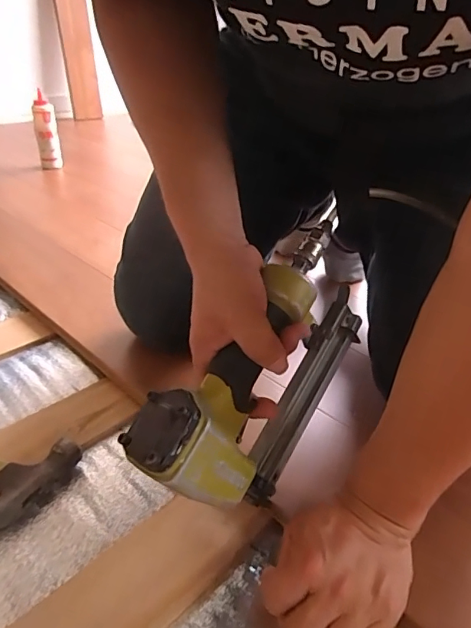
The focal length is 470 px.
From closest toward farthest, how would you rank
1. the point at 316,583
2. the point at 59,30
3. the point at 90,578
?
the point at 316,583 → the point at 90,578 → the point at 59,30

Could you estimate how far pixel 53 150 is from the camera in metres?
1.409

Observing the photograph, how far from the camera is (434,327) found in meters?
0.299

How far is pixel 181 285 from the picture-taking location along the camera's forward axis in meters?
0.574

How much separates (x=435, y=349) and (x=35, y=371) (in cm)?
50.2

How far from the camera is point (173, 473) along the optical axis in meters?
0.313

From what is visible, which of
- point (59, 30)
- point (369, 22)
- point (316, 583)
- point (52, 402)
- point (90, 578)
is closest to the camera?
point (369, 22)

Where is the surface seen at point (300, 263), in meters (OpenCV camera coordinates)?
(0.057, -0.044, 0.412)

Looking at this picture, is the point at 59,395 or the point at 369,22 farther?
the point at 59,395

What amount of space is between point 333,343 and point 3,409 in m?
0.391

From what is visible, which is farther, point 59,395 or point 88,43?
point 88,43

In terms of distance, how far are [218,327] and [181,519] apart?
195 mm

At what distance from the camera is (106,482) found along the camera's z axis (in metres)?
0.473

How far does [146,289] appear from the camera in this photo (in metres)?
0.577

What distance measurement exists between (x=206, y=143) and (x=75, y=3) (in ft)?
7.167

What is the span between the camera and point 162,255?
57.7cm

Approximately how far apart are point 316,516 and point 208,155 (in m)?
0.308

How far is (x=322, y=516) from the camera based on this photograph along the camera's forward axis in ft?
1.219

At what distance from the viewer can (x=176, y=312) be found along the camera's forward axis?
1.877ft

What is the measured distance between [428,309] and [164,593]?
0.986ft

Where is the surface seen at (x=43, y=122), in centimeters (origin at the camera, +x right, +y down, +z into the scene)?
(-56.2, -56.1, 137.3)

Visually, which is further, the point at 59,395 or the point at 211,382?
the point at 59,395

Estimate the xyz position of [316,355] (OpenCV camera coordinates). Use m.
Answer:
(0.078, 0.040, 0.454)
